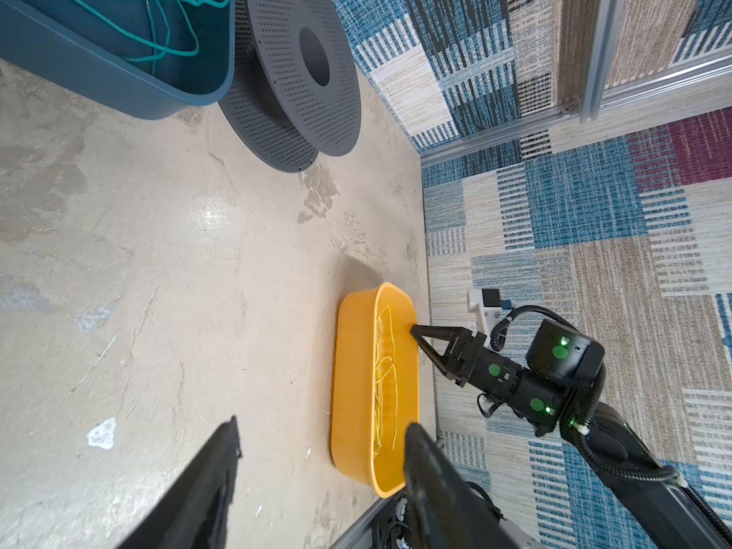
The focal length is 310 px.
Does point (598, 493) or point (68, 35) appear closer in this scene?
point (68, 35)

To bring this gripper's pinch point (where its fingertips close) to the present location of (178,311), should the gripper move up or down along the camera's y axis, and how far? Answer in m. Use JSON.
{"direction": "up", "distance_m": 0.021}

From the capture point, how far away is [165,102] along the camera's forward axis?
17.9 cm

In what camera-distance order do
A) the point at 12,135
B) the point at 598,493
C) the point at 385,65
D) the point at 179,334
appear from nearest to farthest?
1. the point at 12,135
2. the point at 179,334
3. the point at 385,65
4. the point at 598,493

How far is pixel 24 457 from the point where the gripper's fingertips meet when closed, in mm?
183

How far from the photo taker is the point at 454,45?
2.021 ft

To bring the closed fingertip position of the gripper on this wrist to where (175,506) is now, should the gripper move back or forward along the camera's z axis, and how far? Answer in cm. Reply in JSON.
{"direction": "back", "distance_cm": 3.3}

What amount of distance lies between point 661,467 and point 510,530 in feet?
1.212

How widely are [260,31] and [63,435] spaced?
0.308 m

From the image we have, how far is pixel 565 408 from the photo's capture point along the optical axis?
441 millimetres

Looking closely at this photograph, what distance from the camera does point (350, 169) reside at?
1.690 ft

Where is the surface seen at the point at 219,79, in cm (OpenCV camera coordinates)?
(-10.7, -13.3, 20.8)

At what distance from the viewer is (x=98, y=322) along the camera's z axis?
0.178 m

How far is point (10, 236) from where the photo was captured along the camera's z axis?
0.469 ft

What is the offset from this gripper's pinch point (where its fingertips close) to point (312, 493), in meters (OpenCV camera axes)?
(-0.049, 0.188, 0.261)

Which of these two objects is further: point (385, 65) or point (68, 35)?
point (385, 65)

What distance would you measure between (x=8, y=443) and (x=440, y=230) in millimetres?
901

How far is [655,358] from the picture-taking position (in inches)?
27.06

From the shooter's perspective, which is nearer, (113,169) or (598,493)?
(113,169)

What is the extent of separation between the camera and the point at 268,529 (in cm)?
29.2

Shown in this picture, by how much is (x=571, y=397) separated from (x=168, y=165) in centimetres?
52.0

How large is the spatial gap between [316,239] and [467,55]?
0.512 metres

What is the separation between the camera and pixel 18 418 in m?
0.142

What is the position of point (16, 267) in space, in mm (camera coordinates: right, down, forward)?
(-195, -3, 144)

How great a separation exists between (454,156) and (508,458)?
733 millimetres

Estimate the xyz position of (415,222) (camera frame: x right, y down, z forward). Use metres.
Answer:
(0.117, -0.124, 0.799)

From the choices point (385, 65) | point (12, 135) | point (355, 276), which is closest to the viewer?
point (12, 135)
